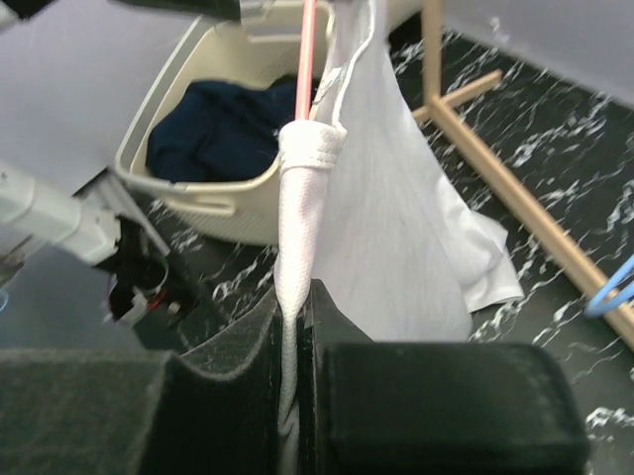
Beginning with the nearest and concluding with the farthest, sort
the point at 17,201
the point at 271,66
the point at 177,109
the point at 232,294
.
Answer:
the point at 17,201, the point at 177,109, the point at 232,294, the point at 271,66

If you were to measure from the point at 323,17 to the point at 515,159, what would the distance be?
38.4cm

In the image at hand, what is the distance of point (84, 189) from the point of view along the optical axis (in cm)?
83.2

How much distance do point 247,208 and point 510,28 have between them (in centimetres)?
60.3

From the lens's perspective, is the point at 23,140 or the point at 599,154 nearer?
the point at 599,154

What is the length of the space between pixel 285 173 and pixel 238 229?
48.9 centimetres

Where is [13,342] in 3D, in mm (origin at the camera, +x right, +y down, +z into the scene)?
(-548, 183, 693)

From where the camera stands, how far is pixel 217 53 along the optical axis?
714mm

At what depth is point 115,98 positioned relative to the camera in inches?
29.67

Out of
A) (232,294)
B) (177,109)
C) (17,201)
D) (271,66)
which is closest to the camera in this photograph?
(17,201)

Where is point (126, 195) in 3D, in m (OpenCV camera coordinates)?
(-0.393, -0.094, 0.796)

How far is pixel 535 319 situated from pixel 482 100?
0.400 m

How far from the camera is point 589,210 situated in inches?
22.02

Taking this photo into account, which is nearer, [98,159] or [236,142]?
[236,142]

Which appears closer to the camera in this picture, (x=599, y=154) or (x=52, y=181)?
(x=599, y=154)

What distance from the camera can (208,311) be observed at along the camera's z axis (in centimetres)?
63.0

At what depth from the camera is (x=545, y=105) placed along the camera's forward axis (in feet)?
2.162

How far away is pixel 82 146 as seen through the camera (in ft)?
2.532

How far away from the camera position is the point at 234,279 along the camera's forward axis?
2.113 ft

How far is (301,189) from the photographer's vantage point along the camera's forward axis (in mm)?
120

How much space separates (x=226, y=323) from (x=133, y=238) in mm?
189

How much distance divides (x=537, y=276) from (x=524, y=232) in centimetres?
7.1

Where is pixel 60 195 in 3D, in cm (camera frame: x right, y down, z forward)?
(-32.1, -5.7, 48.2)
